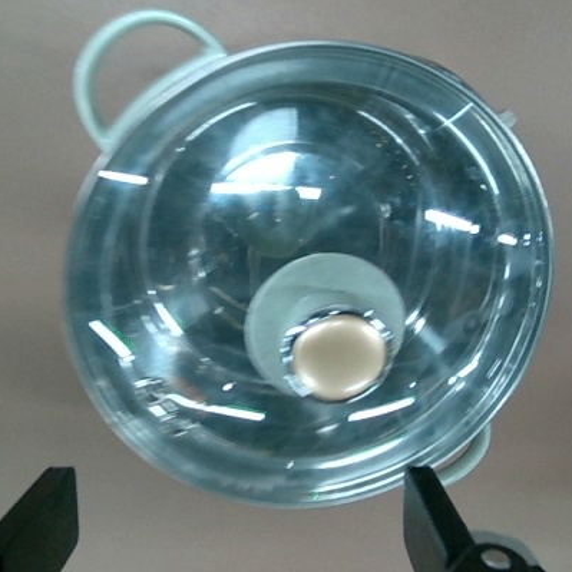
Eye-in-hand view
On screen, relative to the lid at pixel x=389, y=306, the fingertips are lower.
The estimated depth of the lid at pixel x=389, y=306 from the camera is 24.6 centimeters.
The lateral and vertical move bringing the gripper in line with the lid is 6.0 centimeters right and 3.8 centimeters up.
